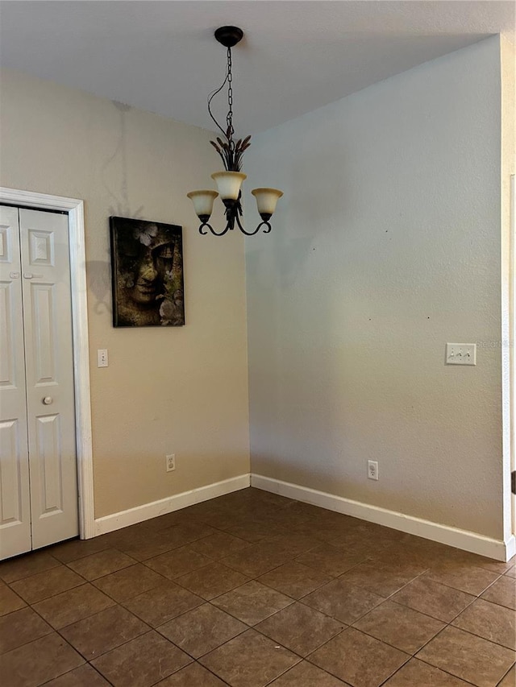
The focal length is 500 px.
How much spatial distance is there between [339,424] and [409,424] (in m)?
0.50

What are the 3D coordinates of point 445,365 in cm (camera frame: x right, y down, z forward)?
(103, 12, 274)

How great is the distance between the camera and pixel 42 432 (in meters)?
2.85

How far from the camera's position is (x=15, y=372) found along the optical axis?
2732 millimetres

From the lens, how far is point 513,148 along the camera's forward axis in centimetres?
262

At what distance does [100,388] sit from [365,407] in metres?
1.63

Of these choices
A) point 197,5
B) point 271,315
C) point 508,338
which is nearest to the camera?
point 197,5

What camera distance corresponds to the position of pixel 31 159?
2.75 metres

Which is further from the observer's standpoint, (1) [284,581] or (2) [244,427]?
(2) [244,427]

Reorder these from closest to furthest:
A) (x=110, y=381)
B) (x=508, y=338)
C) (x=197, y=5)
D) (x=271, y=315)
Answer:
1. (x=197, y=5)
2. (x=508, y=338)
3. (x=110, y=381)
4. (x=271, y=315)

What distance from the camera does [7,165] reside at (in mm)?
2656

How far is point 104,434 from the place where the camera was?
3062mm

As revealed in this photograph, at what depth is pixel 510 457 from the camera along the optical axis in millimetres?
2641

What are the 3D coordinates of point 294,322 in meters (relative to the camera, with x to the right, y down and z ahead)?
(0.26, -0.15, 3.52)

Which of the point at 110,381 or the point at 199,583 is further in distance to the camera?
the point at 110,381

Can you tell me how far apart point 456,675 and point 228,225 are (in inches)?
84.4

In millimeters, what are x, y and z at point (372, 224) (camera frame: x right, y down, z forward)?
(693, -725, 3047)

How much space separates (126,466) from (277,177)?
87.9 inches

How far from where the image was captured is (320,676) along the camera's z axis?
1774 mm

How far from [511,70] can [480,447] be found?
1949 millimetres

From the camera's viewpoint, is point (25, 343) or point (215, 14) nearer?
point (215, 14)

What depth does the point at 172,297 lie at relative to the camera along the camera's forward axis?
3367mm

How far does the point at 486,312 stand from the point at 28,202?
2.50m
